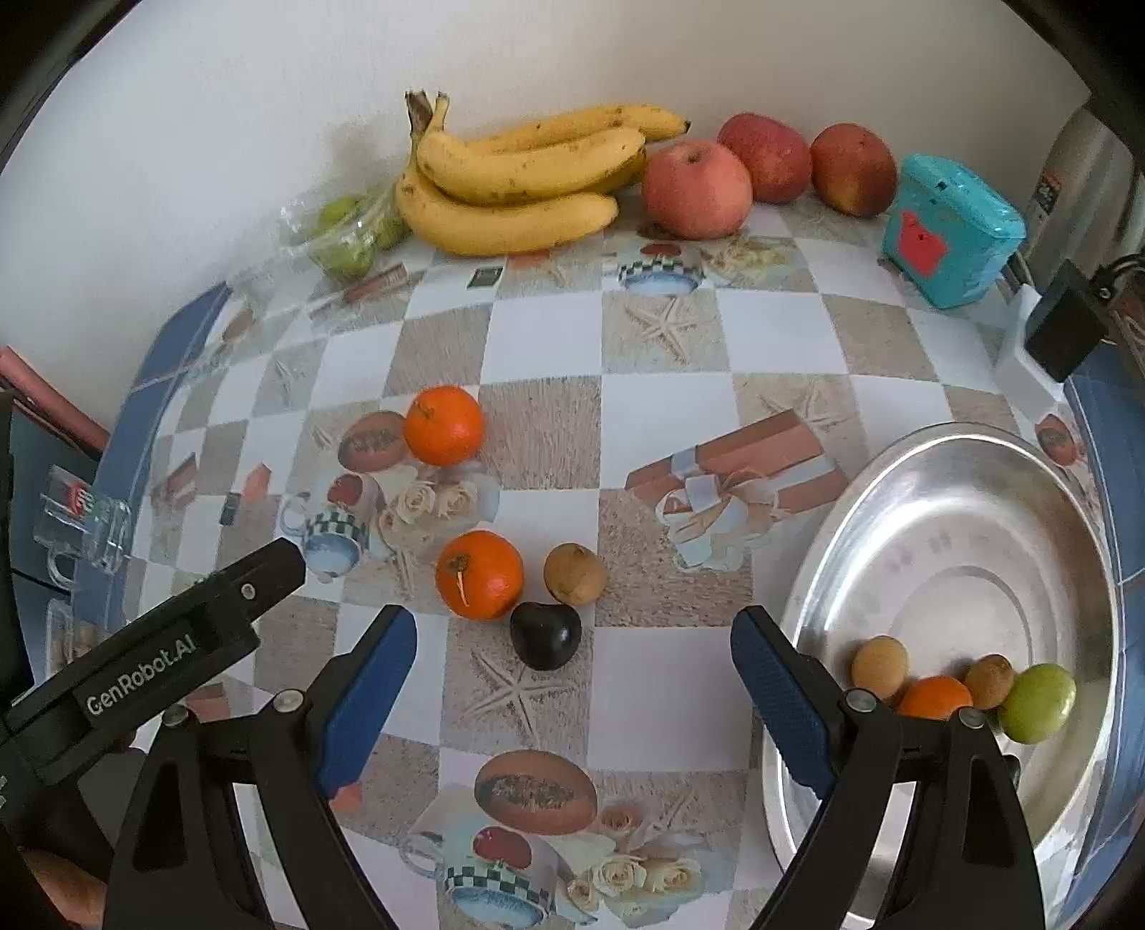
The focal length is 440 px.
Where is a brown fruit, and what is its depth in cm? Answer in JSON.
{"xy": [575, 573], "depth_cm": 16.7}
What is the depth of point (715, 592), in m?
0.173
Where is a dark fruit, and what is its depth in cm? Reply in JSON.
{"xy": [546, 634], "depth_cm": 16.1}
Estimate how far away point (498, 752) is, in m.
0.164
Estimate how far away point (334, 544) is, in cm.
21.8
